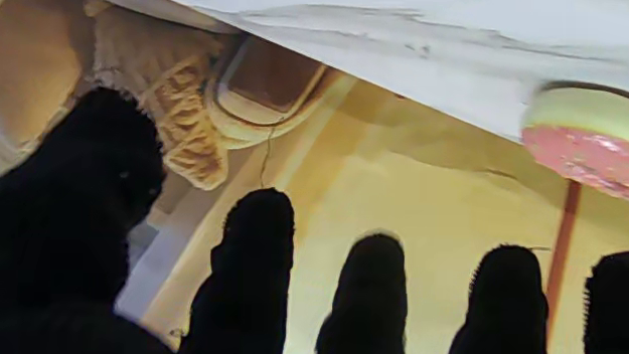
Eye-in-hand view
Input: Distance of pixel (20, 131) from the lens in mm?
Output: roughly 639 millimetres
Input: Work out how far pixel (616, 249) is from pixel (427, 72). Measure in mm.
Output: roughly 227 millimetres
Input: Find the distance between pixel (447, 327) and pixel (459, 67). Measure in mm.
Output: roughly 229 millimetres
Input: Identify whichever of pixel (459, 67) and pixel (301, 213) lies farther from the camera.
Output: pixel (301, 213)
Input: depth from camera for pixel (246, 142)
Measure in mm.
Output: roughly 569 millimetres
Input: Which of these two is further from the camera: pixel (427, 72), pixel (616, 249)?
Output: pixel (616, 249)
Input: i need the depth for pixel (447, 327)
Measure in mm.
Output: roughly 471 millimetres
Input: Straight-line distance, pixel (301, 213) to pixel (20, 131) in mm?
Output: roughly 364 millimetres
